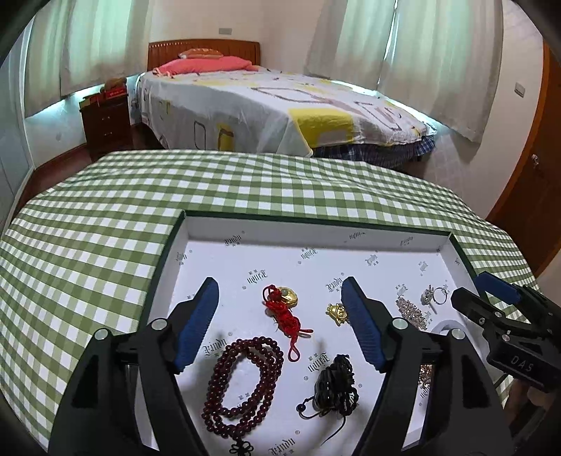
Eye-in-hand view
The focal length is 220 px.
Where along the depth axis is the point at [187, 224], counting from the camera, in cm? About 19.8 centimetres.
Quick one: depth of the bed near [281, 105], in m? It's about 0.431 metres away.
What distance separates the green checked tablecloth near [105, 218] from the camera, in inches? Around 8.3 inches.
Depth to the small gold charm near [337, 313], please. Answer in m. It's about 0.168 metres away.
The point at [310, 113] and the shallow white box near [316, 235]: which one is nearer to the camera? It looks like the shallow white box near [316, 235] is nearer.
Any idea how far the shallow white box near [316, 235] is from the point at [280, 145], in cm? The distance is about 27.7 centimetres.
